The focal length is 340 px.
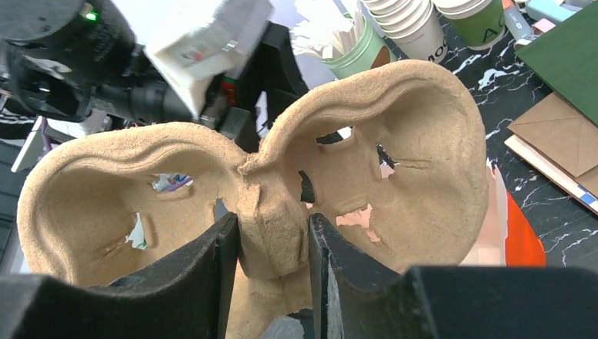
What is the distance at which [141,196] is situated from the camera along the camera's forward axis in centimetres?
16.7

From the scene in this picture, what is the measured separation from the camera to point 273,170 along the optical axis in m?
0.127

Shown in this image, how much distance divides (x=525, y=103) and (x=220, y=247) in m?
0.548

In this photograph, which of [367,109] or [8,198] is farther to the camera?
[8,198]

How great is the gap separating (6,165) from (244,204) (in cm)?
277.5

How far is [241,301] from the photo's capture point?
0.144 metres

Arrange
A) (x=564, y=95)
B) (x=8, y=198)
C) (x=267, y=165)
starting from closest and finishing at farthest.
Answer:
(x=267, y=165)
(x=564, y=95)
(x=8, y=198)

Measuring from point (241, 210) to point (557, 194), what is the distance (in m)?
0.467

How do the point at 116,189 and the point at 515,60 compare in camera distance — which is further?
the point at 515,60

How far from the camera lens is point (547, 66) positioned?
458mm

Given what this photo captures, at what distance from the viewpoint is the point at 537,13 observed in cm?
51.9

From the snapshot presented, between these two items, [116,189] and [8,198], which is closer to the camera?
[116,189]

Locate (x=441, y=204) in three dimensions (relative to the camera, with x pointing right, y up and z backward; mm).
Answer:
(70, -18, -166)

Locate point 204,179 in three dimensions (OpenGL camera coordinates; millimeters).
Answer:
(-45, -5, -158)

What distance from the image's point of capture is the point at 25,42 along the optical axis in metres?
0.160

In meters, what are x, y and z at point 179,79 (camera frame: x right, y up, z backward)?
(-0.062, 0.046, -0.172)

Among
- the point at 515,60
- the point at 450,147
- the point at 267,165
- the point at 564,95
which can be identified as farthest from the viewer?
the point at 515,60

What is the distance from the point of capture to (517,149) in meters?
0.455

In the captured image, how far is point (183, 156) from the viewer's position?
0.135 m

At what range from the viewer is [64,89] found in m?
0.237

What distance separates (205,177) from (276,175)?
0.148 feet

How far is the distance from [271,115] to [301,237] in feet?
0.521

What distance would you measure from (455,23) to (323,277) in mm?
562
